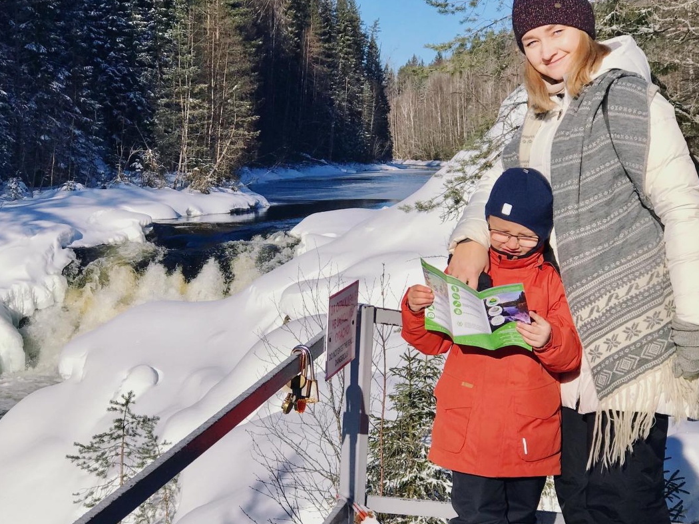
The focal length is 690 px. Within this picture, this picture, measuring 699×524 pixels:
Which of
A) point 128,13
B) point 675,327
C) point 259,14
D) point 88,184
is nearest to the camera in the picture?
point 675,327

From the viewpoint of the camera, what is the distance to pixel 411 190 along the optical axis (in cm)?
3355

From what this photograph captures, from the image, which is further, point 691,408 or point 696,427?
point 696,427

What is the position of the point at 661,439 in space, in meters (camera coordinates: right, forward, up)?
(0.78, 1.76, -0.45)

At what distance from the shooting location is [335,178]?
152 ft

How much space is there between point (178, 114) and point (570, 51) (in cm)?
3174

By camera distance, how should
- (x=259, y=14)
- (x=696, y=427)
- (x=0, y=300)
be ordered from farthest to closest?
(x=259, y=14) → (x=0, y=300) → (x=696, y=427)

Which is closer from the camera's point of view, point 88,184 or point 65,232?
point 65,232

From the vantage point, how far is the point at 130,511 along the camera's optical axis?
111 centimetres

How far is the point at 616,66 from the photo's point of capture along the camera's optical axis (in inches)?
69.9

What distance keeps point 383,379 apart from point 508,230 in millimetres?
5597

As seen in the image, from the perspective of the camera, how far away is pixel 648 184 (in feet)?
5.43

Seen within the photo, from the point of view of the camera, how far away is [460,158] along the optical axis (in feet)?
40.2

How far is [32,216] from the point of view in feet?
58.4

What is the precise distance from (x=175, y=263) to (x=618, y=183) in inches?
589

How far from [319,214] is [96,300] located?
6048 mm

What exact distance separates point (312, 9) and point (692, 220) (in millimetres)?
58376

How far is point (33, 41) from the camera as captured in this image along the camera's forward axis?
1015 inches

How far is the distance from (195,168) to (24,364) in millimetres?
16457

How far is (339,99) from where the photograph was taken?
58.1m

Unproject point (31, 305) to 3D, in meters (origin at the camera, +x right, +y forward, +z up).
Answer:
(-6.91, 14.80, -0.95)

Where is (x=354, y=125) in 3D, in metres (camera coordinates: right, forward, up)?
(0.40, 60.82, 11.85)

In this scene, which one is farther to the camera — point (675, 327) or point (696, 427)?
point (696, 427)
